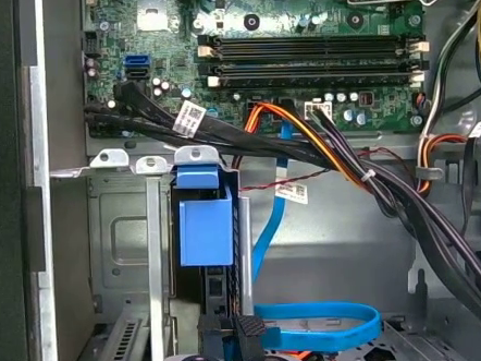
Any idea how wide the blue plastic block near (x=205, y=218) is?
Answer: 0.8 in
